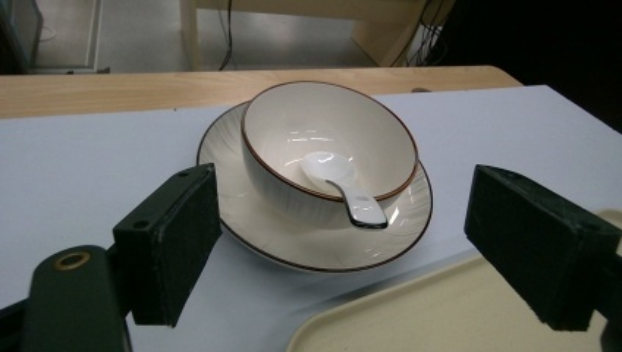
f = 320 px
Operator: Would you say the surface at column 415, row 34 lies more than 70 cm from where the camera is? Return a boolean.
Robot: True
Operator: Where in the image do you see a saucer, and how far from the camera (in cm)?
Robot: column 242, row 220, 22 cm
